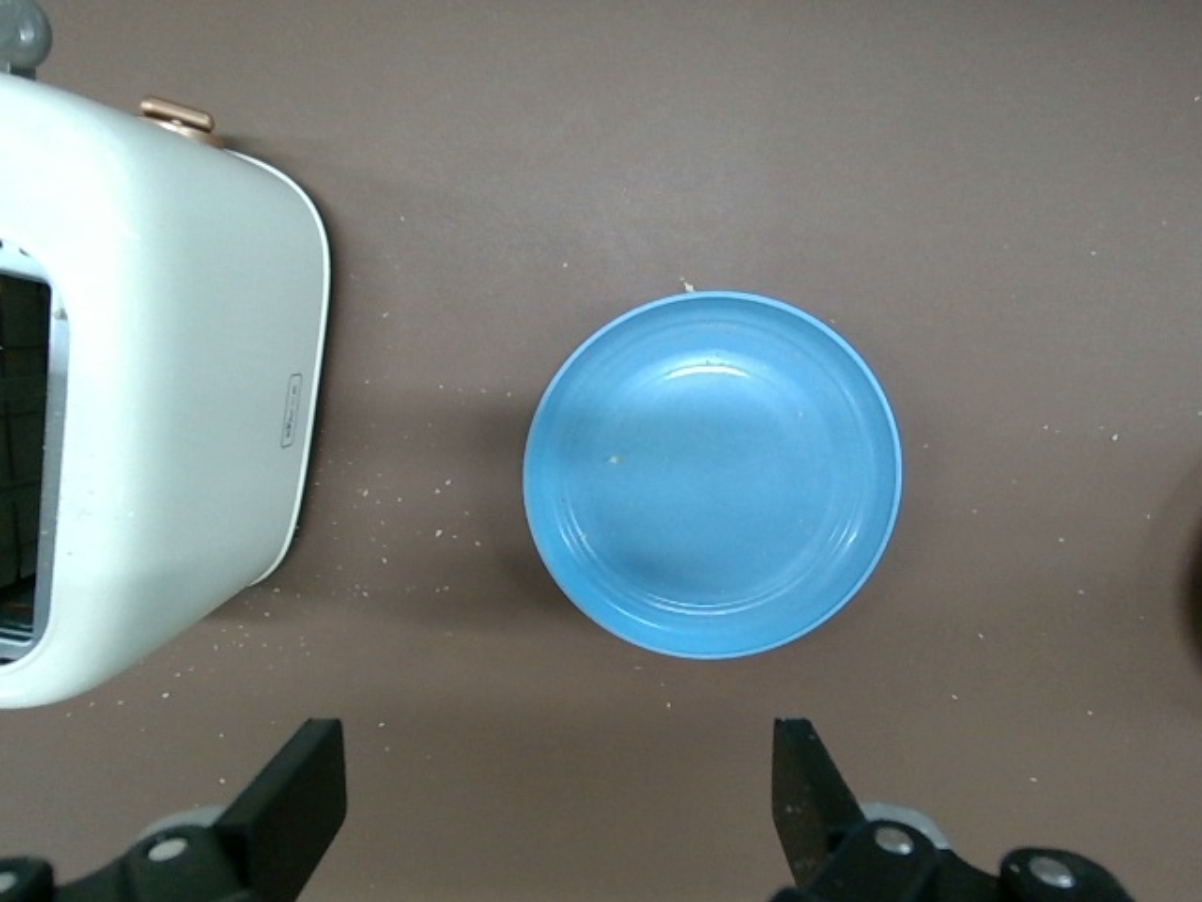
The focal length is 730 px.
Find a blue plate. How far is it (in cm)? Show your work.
Location: (710, 478)
Opposite edges: (524, 474), (900, 474)
Apparent size = 900 − 524 = 376 px
True size ≈ 19.7 cm
Depth = focal length × true size / apparent size = 730 × 19.7 / 376 = 38.2 cm
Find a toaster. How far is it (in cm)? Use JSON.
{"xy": [164, 262], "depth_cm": 24.3}
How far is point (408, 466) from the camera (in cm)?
40.8
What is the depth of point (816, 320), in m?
0.36
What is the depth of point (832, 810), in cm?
11.4
